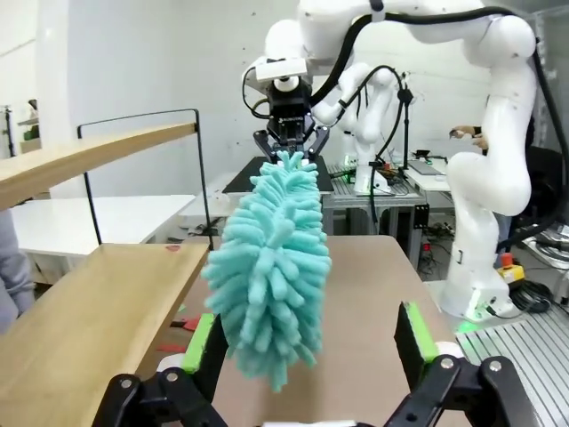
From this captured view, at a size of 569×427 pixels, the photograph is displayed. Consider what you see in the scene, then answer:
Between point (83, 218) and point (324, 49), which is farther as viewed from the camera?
point (83, 218)

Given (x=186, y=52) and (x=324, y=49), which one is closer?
(x=324, y=49)

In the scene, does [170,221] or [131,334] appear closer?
[131,334]

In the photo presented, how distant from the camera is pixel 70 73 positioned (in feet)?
4.57

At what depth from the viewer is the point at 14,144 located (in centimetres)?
161.6

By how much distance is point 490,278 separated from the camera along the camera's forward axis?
0.68 meters

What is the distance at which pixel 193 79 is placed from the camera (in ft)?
9.99

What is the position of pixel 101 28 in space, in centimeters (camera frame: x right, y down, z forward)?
(-120.4, -124.6, 161.0)

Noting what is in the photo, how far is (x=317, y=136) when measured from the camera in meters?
0.52

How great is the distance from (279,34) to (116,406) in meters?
0.63

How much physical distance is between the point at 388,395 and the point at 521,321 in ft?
1.81

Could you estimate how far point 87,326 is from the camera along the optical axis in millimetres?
282

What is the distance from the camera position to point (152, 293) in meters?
0.35

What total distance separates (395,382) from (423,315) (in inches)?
7.00

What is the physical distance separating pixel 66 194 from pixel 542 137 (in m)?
4.00

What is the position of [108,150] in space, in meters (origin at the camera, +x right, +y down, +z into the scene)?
(-0.132, -0.051, 0.214)

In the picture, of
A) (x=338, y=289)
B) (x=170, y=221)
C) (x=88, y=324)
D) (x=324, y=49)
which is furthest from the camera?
(x=170, y=221)

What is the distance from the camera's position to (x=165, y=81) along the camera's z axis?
9.114 feet

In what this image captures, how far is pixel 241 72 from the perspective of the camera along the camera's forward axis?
304.8cm

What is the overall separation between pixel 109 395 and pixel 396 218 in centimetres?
221.4

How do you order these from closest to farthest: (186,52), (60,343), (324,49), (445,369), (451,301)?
(445,369) < (60,343) < (324,49) < (451,301) < (186,52)

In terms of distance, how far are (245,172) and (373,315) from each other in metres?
1.75

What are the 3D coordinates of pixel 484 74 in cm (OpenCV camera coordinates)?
(231.7, -167.9, 298.0)
